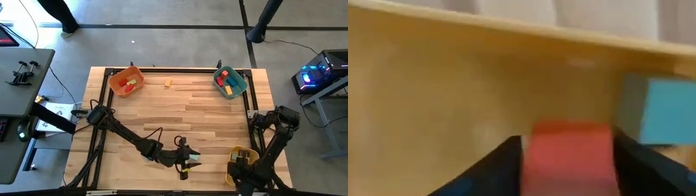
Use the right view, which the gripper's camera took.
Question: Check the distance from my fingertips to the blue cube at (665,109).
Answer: Approximately 0.046 metres

